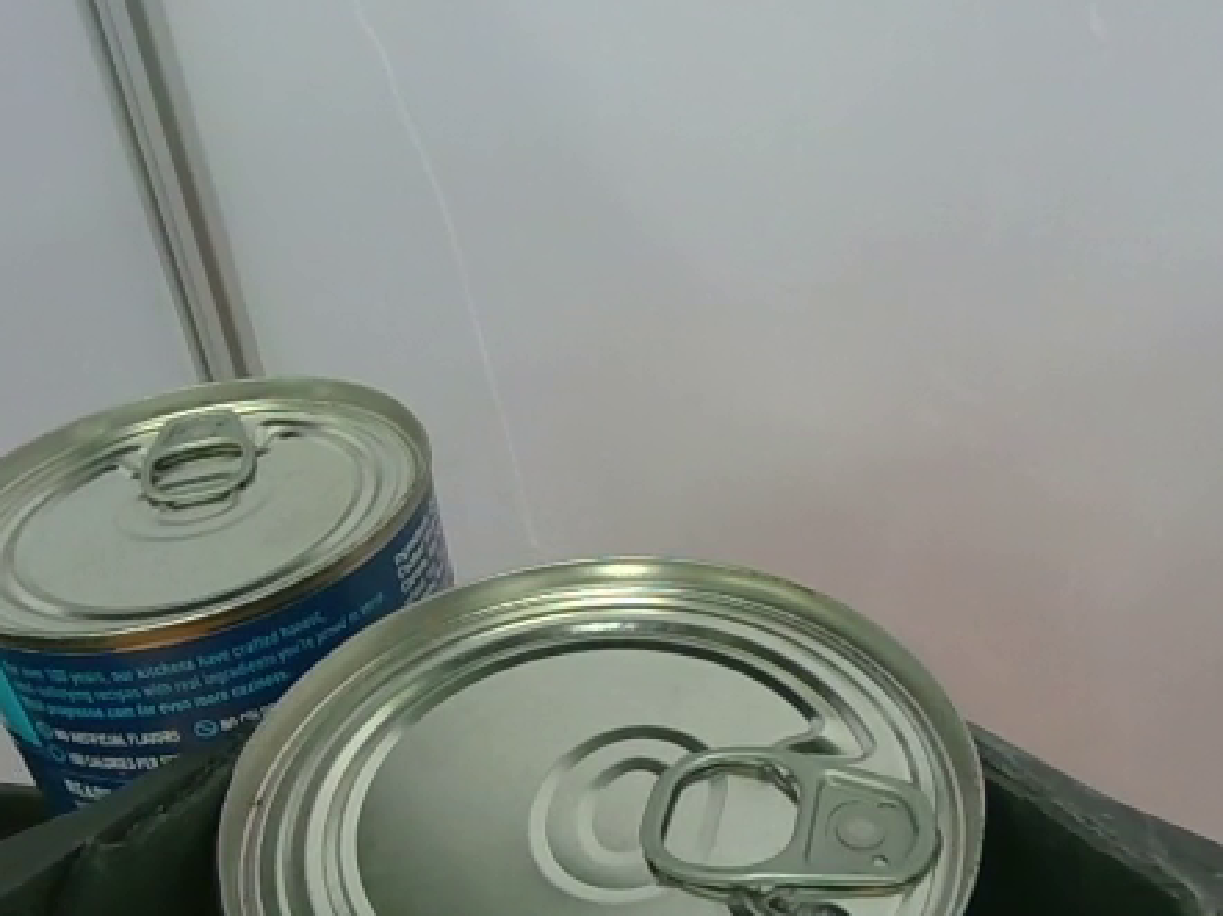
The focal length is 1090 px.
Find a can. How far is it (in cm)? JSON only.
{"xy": [601, 853], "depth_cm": 10.7}
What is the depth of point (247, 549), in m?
0.17
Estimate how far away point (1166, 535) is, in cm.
34.9
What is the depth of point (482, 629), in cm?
13.3
